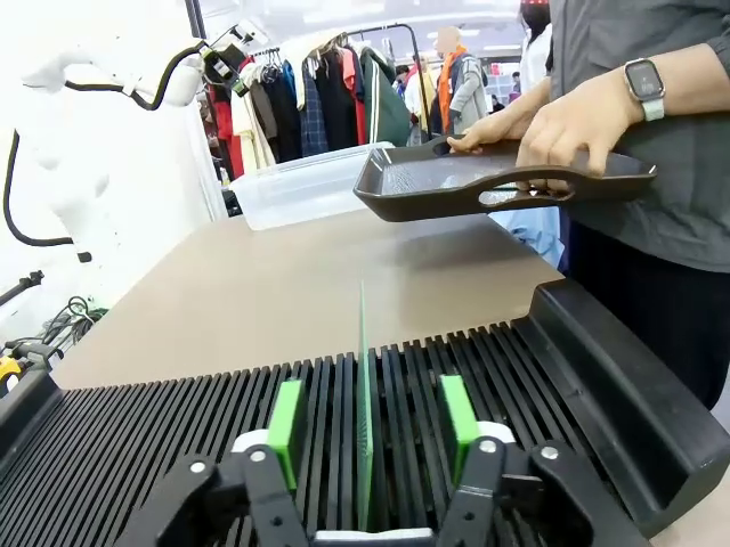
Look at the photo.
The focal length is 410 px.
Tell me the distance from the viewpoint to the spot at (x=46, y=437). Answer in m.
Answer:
Along the camera's viewing axis, the spot at (x=46, y=437) is 0.246 metres out.
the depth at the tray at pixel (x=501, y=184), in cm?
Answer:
The tray at pixel (x=501, y=184) lies at roughly 35.6 centimetres from the camera.
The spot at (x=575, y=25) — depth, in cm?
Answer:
The camera is separated from the spot at (x=575, y=25) by 39.2 centimetres.
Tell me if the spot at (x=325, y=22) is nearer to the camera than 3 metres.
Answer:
Nope.
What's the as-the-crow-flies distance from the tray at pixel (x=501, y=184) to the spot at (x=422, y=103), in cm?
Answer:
The tray at pixel (x=501, y=184) and the spot at (x=422, y=103) sit about 331.4 centimetres from each other.
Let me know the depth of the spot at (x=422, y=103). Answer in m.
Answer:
The estimated depth of the spot at (x=422, y=103) from the camera is 3.307 metres.
